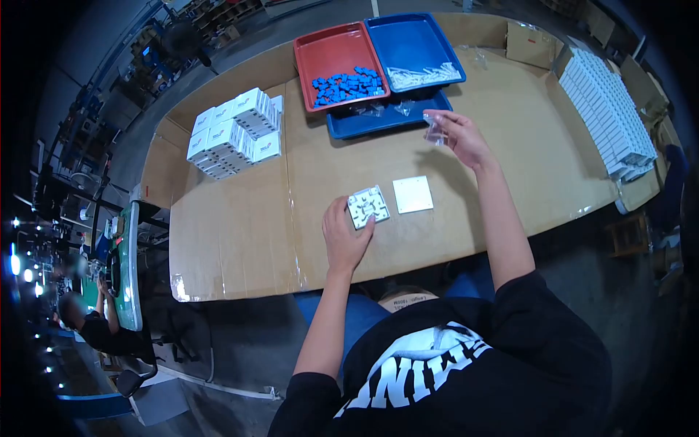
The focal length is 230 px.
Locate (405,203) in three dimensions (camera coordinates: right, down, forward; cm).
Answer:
(12.1, -5.2, 53.5)

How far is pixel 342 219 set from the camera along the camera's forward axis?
49.8 cm

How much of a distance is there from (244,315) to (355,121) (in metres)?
1.261

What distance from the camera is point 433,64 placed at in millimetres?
534

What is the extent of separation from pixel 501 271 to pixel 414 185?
293mm

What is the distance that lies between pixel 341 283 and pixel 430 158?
15.18 inches

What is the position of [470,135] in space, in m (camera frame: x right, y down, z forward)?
(0.214, -0.167, 0.357)

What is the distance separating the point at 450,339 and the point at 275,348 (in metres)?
1.212

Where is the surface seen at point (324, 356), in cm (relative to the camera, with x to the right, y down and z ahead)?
(-5.9, 25.2, 37.5)

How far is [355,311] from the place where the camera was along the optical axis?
0.571 meters

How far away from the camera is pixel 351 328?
51.3 cm

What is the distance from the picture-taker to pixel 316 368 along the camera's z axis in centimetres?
35.8

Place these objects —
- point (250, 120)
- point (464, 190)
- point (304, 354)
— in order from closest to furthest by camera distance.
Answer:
1. point (304, 354)
2. point (464, 190)
3. point (250, 120)

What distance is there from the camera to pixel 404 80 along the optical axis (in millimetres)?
540

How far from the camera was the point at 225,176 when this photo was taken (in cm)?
65.3

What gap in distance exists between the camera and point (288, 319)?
3.805ft

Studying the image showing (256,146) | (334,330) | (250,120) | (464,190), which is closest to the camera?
(334,330)

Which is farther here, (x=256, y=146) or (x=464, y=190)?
(x=256, y=146)

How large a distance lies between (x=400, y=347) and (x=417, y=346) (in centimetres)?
3.8

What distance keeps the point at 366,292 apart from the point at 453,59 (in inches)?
41.50

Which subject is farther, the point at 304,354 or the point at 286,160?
the point at 286,160

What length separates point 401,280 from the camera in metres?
1.170

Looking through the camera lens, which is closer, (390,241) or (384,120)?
(390,241)
